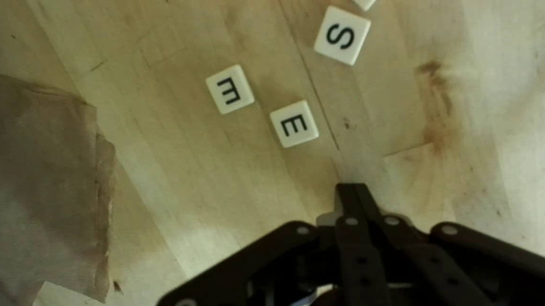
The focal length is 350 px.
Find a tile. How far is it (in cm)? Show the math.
Location: (344, 30)
Edges: (320, 27), (363, 44)
Apparent span = sqrt((363 - 320)^2 + (44 - 27)^2) = 46 px
Real span ≈ 1.9 cm
Distance from the camera = focal length * real span / apparent span = 350 * 1.9 / 46 = 14.5 cm
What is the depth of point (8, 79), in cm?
19.5
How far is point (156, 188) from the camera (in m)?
0.203
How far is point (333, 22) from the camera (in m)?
0.143
